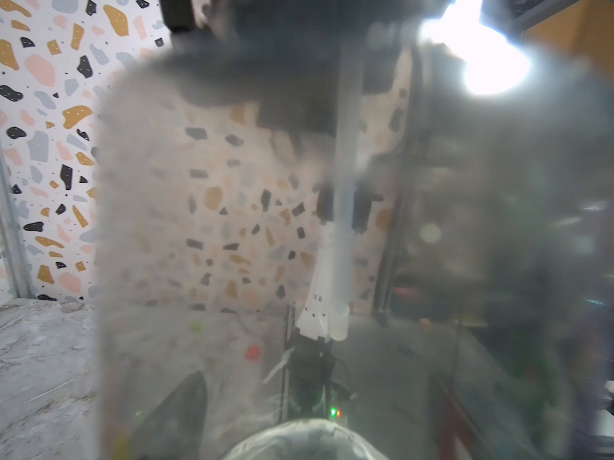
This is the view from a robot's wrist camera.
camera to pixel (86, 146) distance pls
658 mm.
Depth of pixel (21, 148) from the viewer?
653 mm.
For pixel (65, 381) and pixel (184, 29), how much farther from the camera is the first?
350 mm.
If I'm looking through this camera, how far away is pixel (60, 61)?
615 mm.
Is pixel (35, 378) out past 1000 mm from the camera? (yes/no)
No.
